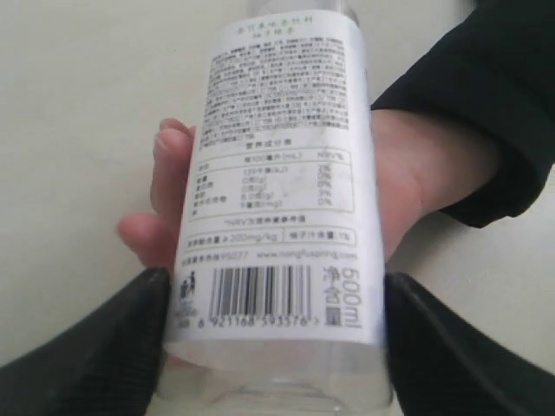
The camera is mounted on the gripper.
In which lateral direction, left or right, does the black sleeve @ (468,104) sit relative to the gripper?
right
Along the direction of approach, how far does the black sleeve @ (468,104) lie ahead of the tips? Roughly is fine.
9 centimeters
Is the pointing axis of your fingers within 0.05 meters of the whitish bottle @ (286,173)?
yep
